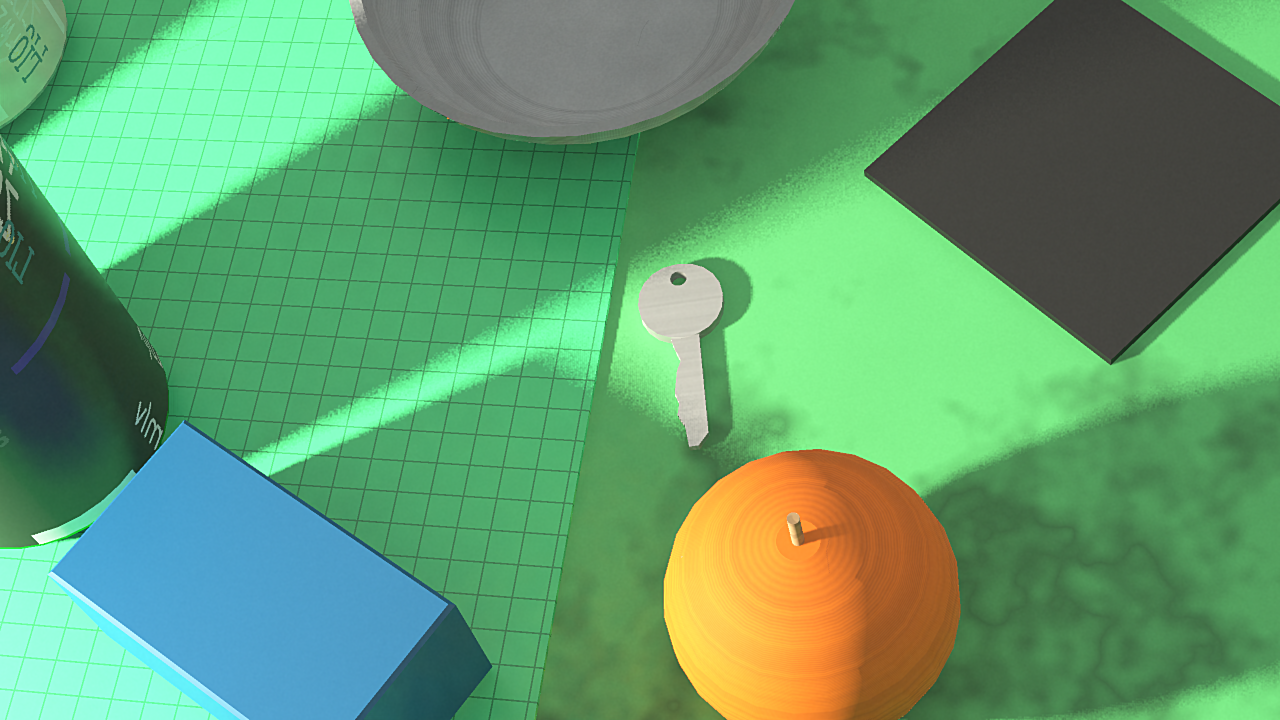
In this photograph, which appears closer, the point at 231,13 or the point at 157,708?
the point at 157,708

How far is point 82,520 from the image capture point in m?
0.51

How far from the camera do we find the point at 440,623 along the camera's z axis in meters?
0.45

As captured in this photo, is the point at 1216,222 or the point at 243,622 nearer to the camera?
the point at 243,622

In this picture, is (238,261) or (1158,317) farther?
(238,261)

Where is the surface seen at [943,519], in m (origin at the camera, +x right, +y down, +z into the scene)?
(0.067, 0.035, 0.484)

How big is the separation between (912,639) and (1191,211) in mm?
143

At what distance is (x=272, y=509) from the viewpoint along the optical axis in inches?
18.44

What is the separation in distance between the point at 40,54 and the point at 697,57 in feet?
0.57

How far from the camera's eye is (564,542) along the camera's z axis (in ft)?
1.62

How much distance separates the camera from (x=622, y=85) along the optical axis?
550 mm

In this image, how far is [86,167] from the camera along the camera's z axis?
570 mm

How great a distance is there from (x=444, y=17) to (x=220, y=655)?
18.9cm

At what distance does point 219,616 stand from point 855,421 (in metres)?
0.15

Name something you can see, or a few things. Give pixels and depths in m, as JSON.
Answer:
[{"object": "block", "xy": [264, 598], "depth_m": 0.458}]

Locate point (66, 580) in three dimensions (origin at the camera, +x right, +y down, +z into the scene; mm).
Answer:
(-123, 47, 468)

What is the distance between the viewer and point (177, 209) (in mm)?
558

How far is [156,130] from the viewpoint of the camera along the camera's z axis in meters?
0.57
